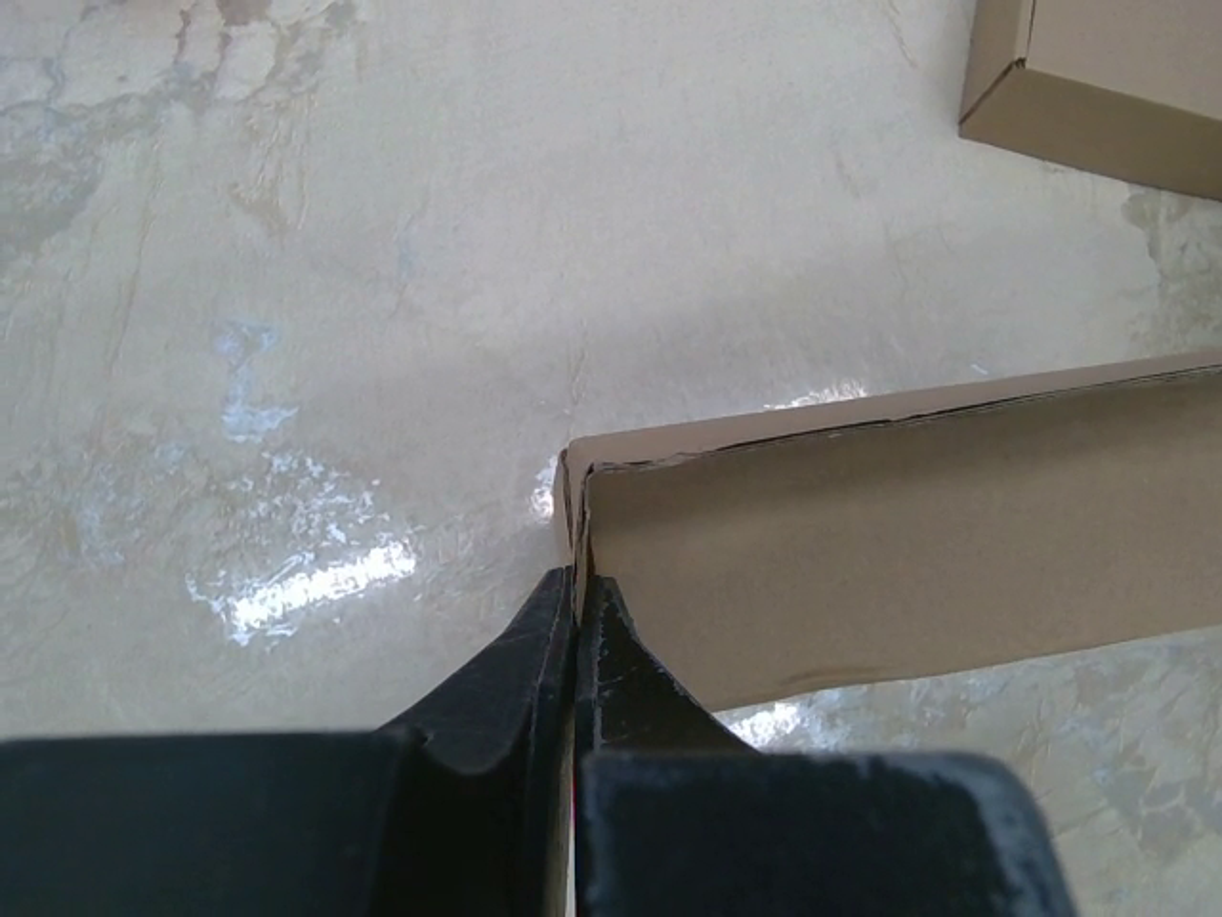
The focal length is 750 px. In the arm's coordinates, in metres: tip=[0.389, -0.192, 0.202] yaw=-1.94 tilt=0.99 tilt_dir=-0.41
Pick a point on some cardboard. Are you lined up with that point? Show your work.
Cardboard: pixel (1104, 86)
Where the gripper would land if lowered straight down: (569, 581)
Error right in the image ≈ 0.239 m
Error up in the image ≈ 0.224 m
Image right, in the arm's axes = (cos(yaw), sin(yaw)) = (cos(-1.94), sin(-1.94)) = (-0.361, -0.933)
Image up, in the arm's axes = (-sin(yaw), cos(yaw)) = (0.933, -0.361)
Move = error right * image right + error up * image up = 0.239 * (-0.361, -0.933) + 0.224 * (0.933, -0.361) = (0.123, -0.304) m
Target = tip + move = (0.389, -0.192) + (0.123, -0.304) = (0.512, -0.496) m
Length of the move = sqrt(0.123^2 + (-0.304)^2) = 0.328 m
Lined up (within 0.02 m)? 0.328 >= 0.02, so no
